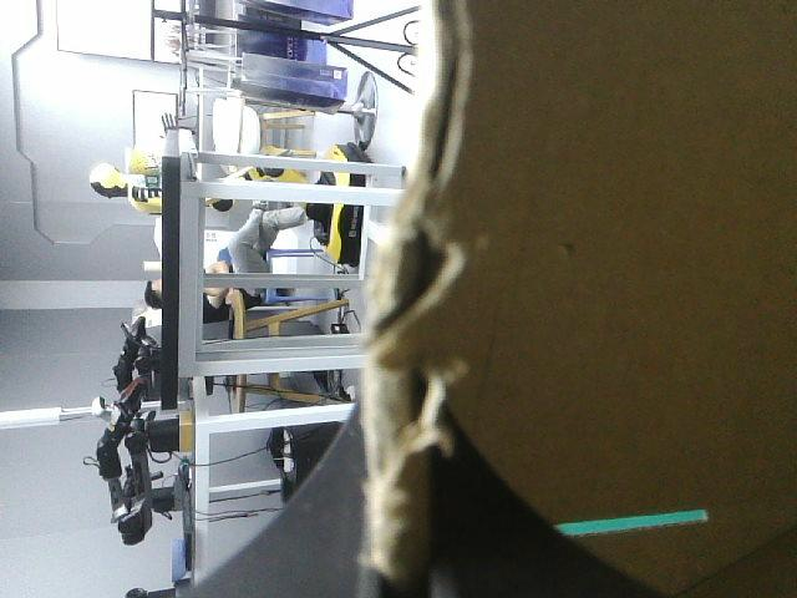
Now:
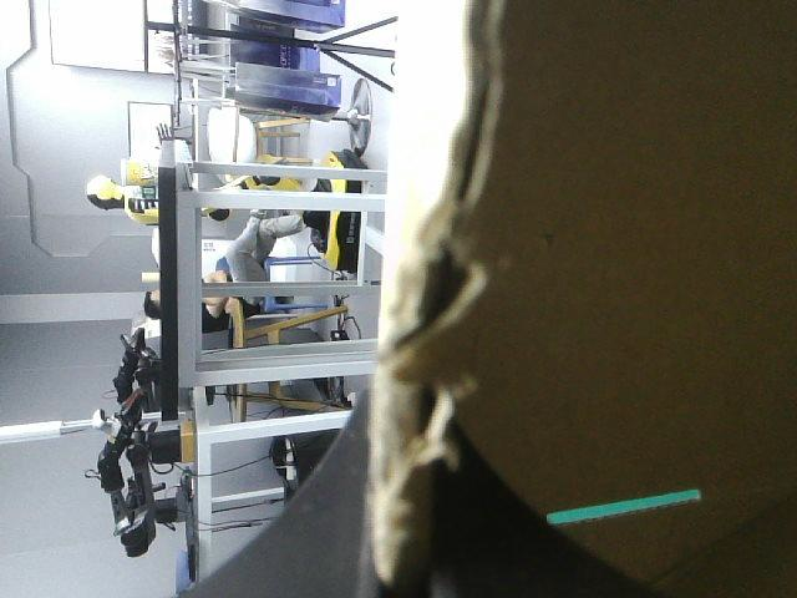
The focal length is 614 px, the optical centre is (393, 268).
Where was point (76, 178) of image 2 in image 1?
[80, 166]
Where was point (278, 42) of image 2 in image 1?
[285, 34]
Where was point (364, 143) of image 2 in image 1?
[368, 137]
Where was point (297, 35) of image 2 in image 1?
[303, 27]
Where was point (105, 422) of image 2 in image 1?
[104, 410]
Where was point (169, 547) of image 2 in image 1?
[166, 536]
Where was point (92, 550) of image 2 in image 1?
[89, 536]
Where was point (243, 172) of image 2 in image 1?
[247, 163]
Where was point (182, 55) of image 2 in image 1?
[188, 44]
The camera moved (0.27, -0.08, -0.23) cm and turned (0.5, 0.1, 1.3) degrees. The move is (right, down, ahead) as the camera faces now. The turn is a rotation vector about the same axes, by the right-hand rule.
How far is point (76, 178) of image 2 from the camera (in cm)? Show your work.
Same point in image 1: (80, 166)
Lens distortion: small
With the camera's turn undone = (80, 166) rotated by (-0.5, -0.1, -1.3) degrees = (77, 179)
Parallax in x = 77 - 76 = 1 px, too small to triangulate
Depth ≈ 410.8 cm
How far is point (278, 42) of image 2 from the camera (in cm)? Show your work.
Same point in image 1: (285, 34)
Lens distortion: small
With the camera's turn undone = (285, 34) rotated by (-0.5, -0.1, -1.3) degrees = (279, 43)
Parallax in x = 279 - 278 = 1 px, too small to triangulate
Depth ≈ 210.4 cm
